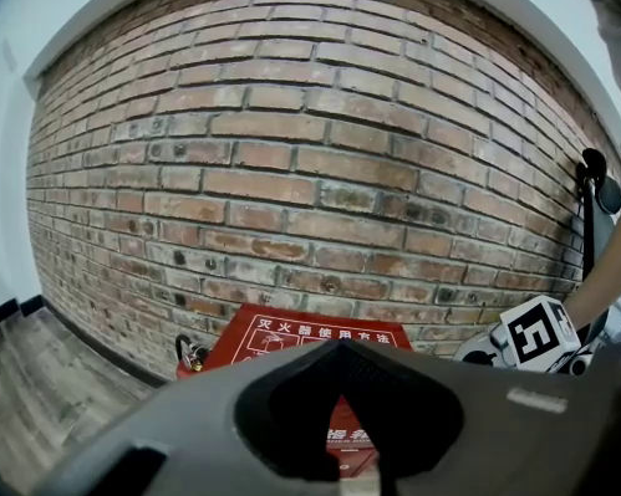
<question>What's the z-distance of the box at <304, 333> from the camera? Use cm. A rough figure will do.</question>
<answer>33 cm.</answer>
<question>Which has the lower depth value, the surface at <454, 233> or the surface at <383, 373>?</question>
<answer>The surface at <383, 373>.</answer>
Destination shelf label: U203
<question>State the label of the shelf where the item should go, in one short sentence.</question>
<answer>The item should go to shelf U203.</answer>
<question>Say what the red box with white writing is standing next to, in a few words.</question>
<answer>A wall</answer>
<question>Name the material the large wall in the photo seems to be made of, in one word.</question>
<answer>Brick</answer>
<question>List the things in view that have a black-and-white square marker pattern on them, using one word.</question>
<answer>Cube</answer>
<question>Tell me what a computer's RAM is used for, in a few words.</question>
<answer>Short-term storage of working data</answer>
